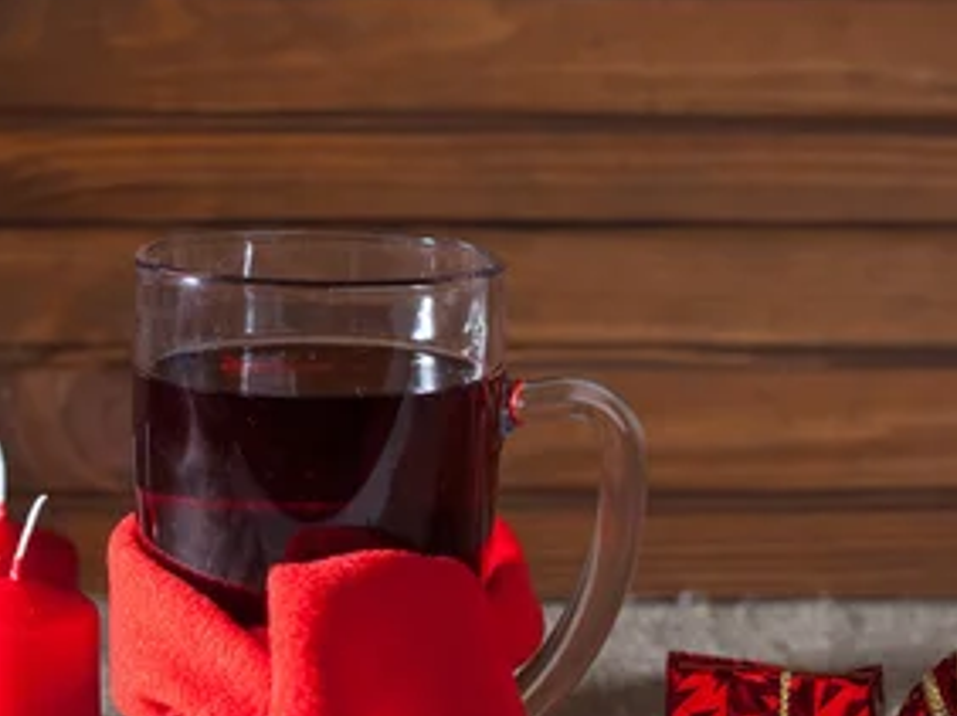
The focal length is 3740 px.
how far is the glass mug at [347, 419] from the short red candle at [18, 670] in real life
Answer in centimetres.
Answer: 12.5
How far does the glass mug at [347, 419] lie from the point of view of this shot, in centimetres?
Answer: 81.6
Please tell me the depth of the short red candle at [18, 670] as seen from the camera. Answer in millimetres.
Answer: 888
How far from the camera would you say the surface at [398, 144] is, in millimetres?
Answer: 1135
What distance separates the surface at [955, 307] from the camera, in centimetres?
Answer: 114.9
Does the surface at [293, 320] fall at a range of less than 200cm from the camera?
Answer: yes
